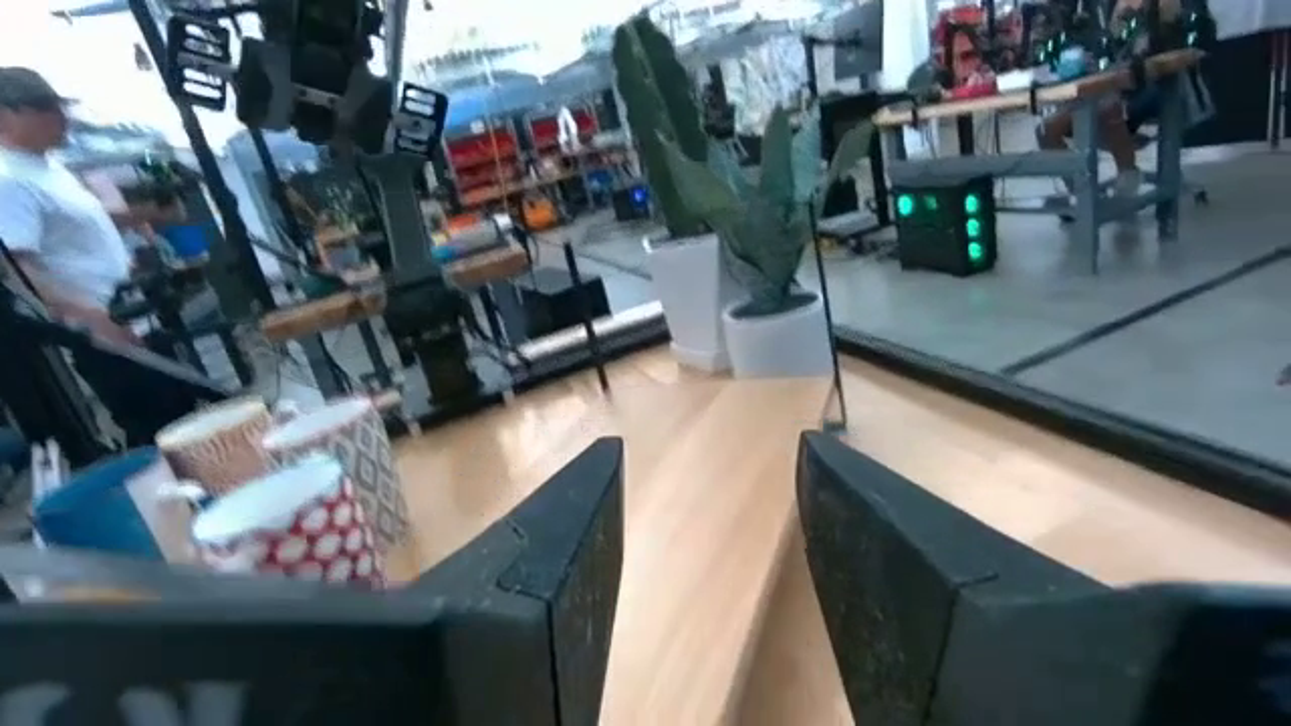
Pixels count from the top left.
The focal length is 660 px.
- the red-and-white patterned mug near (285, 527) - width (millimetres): 83
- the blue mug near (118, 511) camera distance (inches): 18.9
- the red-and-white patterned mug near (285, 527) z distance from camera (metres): 0.343
